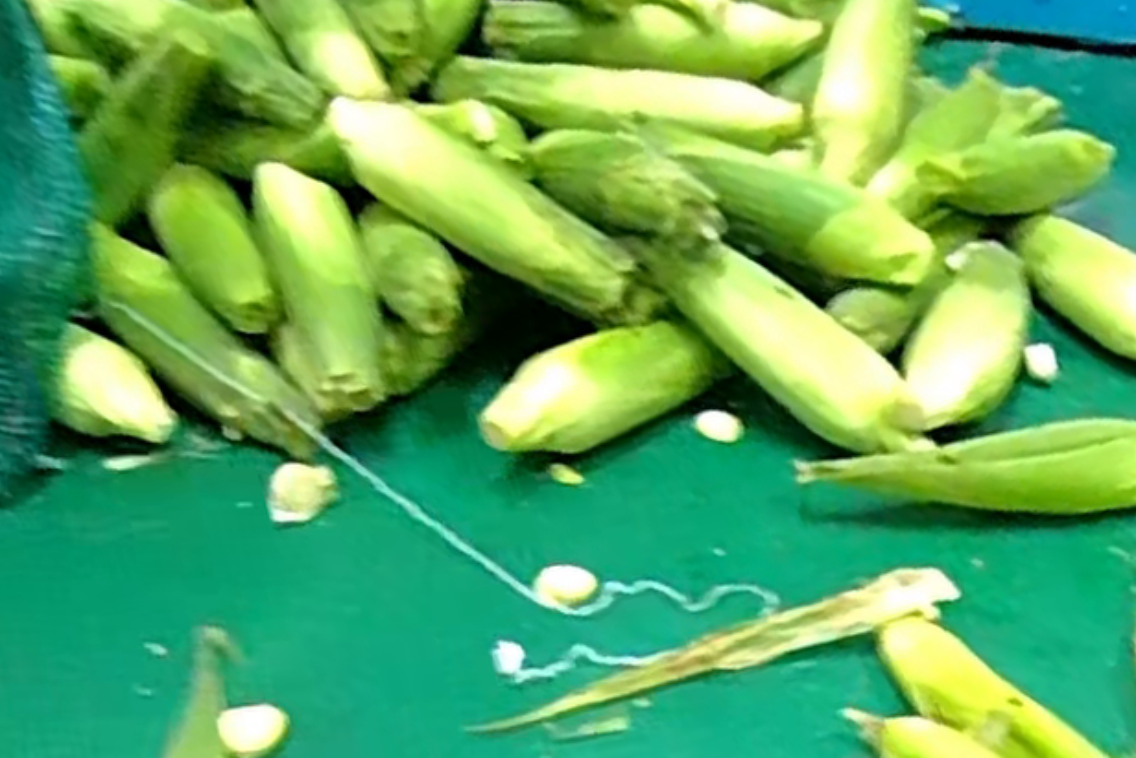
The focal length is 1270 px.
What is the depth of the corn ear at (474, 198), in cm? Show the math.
Edge pixels: (327, 112), (653, 315)
Physical span: about 24.2 cm
Apparent span = sqrt((653 - 327)^2 + (315 - 112)^2) = 384 px
Depth = focal length * physical span / apparent span = 1270 * 24.2 / 384 = 80.0 cm
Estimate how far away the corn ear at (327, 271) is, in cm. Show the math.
Edge pixels: (282, 164), (366, 410)
Physical span: about 16.5 cm
Apparent span = sqrt((366 - 282)^2 + (410 - 164)^2) = 260 px
Depth = focal length * physical span / apparent span = 1270 * 16.5 / 260 = 80.6 cm
